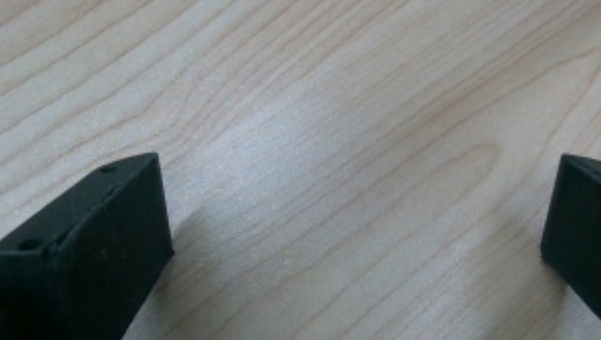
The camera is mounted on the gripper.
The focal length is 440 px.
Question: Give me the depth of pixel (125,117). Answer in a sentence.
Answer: The depth at pixel (125,117) is 11.6 cm.

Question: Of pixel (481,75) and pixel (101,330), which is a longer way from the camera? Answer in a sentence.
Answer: When pixel (481,75) and pixel (101,330) are compared by camera distance, the farther is pixel (481,75).

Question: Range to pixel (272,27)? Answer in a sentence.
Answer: From the lens, pixel (272,27) is about 12.6 cm away.

